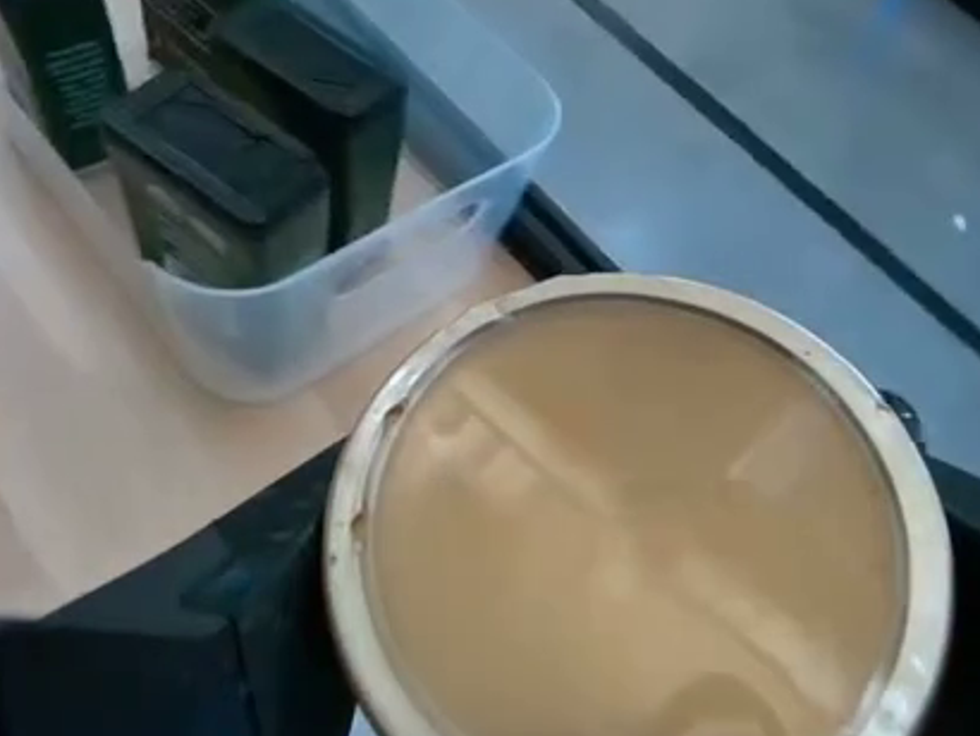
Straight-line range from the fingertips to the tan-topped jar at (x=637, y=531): 3 cm.
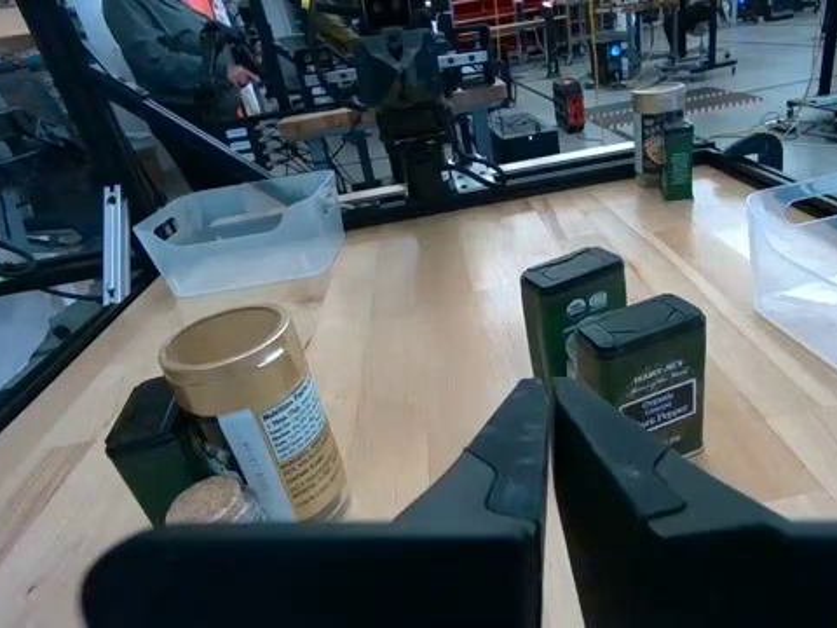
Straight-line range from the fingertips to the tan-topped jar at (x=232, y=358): 17 cm.
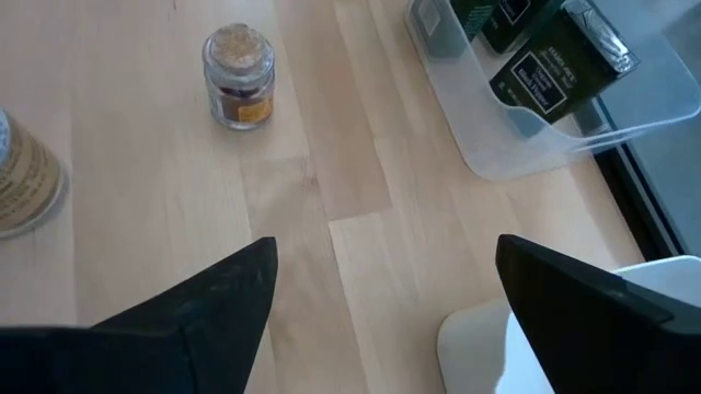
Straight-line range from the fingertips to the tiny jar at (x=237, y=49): 15 cm.
